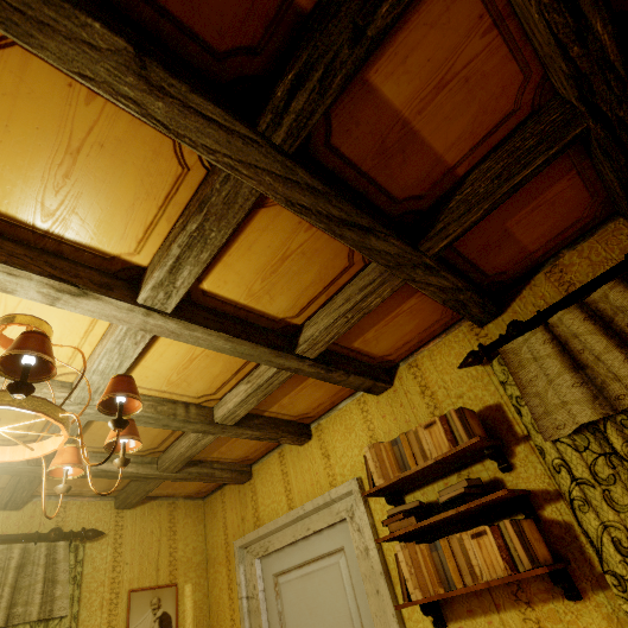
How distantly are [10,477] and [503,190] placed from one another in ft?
11.7

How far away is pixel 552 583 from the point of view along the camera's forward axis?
1.66 m

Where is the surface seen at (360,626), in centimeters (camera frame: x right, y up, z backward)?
(29, -195, -229)

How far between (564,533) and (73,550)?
129 inches

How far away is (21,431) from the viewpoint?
139 cm

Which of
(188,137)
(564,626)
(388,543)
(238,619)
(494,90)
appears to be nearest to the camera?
(188,137)

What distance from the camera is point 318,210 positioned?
140 cm

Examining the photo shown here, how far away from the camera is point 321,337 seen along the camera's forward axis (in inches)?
79.1

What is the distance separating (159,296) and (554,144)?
5.25 feet

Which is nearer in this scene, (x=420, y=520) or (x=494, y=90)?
(x=494, y=90)

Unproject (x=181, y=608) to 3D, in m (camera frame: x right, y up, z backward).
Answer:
(-1.16, -2.55, -3.13)

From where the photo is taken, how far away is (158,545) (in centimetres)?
332

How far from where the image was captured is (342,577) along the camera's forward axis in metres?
2.47

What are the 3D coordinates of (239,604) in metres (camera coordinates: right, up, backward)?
(-0.61, -2.36, -2.94)

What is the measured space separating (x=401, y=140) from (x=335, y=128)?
26 cm

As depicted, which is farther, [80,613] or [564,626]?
[80,613]

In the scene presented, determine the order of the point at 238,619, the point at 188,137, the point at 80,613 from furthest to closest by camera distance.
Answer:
the point at 238,619 > the point at 80,613 > the point at 188,137

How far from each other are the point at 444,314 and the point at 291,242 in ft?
3.77

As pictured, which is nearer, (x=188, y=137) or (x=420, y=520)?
(x=188, y=137)

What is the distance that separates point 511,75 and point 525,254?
99 cm

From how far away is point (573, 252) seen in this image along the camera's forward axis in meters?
2.05

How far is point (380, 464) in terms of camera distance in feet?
7.24

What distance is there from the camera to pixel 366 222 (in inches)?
58.6
